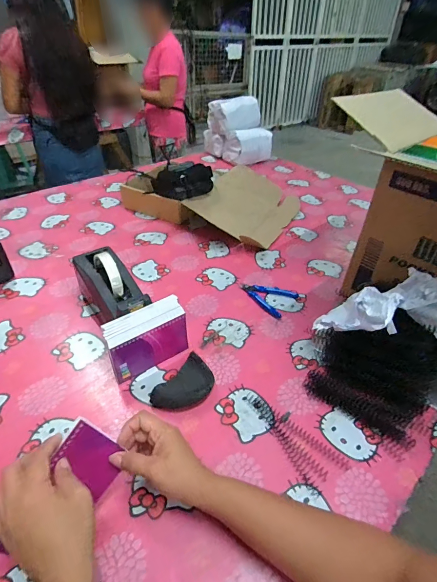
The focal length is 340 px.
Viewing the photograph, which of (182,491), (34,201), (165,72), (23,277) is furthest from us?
(165,72)

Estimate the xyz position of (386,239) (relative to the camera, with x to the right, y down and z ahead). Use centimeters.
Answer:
(30.2, -9.3, 60.8)

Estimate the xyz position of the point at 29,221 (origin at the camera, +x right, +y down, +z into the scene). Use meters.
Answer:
(-0.526, -0.193, 0.935)

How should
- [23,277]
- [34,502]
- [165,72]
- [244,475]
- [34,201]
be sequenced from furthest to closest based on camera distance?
[165,72] → [34,201] → [23,277] → [244,475] → [34,502]

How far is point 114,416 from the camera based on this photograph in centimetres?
49.2

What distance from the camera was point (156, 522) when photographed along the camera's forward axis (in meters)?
0.391

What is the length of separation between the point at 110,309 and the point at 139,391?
0.146m

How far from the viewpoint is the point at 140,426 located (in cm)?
39.7

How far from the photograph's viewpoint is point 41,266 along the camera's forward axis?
30.43 inches

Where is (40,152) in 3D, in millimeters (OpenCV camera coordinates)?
(-919, -716, 1738)

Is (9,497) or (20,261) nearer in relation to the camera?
(9,497)

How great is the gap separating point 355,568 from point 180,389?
0.962 feet

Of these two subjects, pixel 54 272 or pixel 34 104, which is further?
pixel 34 104

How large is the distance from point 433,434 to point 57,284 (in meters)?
0.735

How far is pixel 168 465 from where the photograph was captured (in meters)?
0.372

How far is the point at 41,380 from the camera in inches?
21.02

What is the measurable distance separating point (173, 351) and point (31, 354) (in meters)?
0.241

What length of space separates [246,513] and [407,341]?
1.174 feet

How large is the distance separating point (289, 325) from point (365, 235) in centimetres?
22.2

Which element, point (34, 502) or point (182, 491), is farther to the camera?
point (182, 491)

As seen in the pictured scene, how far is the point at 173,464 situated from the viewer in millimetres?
374

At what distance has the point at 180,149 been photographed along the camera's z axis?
2.044 metres

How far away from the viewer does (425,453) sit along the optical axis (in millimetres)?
465
